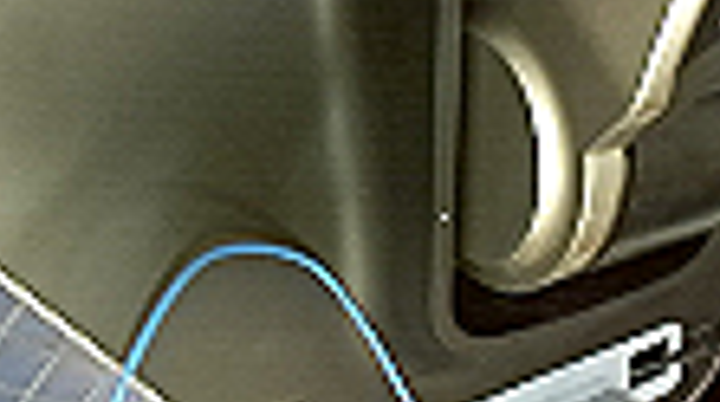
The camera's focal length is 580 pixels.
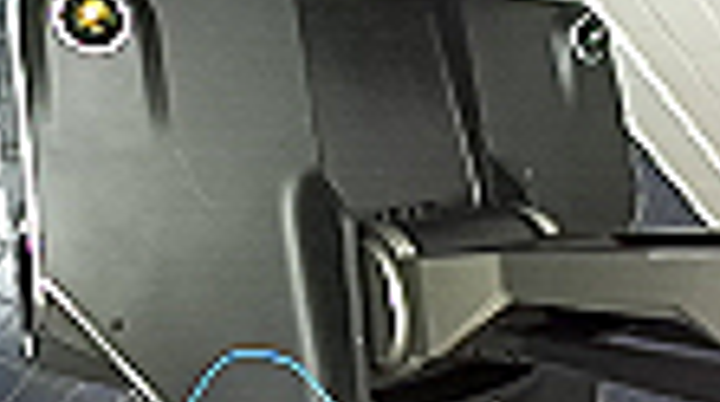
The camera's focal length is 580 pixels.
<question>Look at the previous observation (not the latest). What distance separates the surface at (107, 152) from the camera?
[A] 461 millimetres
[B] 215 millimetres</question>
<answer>B</answer>
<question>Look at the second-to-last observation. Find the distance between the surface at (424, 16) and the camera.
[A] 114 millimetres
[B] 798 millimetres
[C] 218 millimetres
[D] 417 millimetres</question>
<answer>C</answer>
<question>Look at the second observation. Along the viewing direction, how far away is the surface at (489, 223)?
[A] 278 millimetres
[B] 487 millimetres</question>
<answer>B</answer>
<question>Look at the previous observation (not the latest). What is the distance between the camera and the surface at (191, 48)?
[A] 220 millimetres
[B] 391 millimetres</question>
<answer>A</answer>
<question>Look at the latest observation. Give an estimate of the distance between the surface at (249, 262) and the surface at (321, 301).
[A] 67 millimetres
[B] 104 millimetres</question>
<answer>A</answer>
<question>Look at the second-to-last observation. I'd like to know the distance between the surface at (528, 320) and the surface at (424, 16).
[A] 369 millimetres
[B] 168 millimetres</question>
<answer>B</answer>
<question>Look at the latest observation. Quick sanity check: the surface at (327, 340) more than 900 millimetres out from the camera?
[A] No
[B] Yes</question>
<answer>A</answer>
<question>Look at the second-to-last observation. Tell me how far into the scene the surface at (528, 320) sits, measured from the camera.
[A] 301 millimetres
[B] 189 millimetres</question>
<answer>A</answer>
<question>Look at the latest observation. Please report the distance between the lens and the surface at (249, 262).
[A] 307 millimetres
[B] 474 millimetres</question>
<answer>B</answer>
